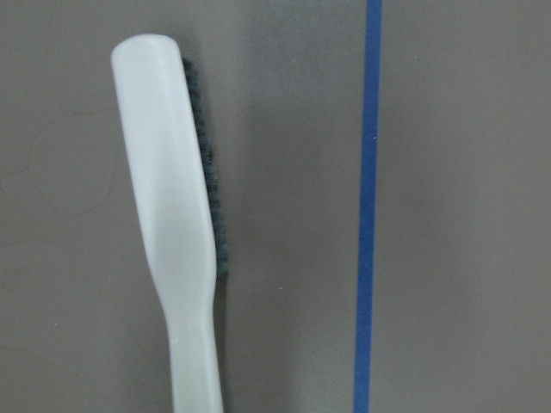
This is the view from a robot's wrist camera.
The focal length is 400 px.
(1) Depth-wise, the surface at 121,186 or the surface at 208,312: which comes first?
Solution: Pretty sure it's the surface at 208,312.
(2) Along the viewing direction, how far away is the surface at 237,399?
Solution: 26.3 cm, roughly.
(3) Distance of the surface at 87,308 from the lens?
Solution: 26.7 cm, roughly.
(4) Depth to the surface at 528,315, please.
Solution: It's 25.7 cm away.
